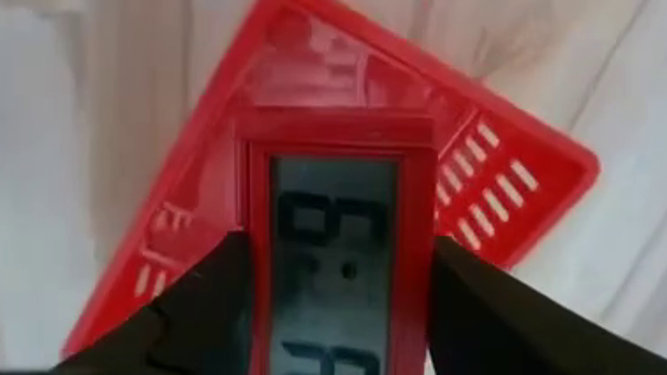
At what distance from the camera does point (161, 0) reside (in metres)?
0.185

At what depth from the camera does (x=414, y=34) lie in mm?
204

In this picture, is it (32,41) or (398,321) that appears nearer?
(398,321)

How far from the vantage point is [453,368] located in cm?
9.1

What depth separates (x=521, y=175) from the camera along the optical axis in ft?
0.619

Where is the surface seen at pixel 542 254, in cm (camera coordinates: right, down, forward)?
(9.4, 3.0, 27.0)

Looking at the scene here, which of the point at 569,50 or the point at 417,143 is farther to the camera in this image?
the point at 569,50

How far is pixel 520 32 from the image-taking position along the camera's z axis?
0.210 m

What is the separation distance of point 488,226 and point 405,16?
0.253ft

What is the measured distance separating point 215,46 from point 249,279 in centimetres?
12.6

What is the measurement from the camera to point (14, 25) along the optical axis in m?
0.181

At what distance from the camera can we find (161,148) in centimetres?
21.3

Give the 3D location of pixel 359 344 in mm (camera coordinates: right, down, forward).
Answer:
(4, 27, 101)

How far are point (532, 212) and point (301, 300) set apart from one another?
110 mm

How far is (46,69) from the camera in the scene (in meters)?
0.190

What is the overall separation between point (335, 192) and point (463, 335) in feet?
0.096

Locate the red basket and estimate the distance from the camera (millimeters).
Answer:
[521,185], 189 millimeters

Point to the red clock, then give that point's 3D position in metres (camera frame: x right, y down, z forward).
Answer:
(333, 303), at (0.000, 0.020, 0.100)

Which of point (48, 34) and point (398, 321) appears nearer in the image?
point (398, 321)
